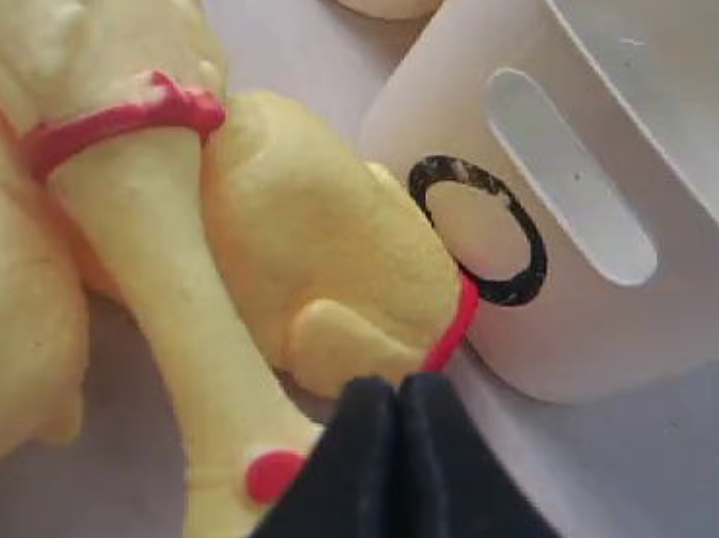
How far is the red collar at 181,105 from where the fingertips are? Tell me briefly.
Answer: From the end effector fingertips to the red collar at 181,105 it is 150 millimetres.
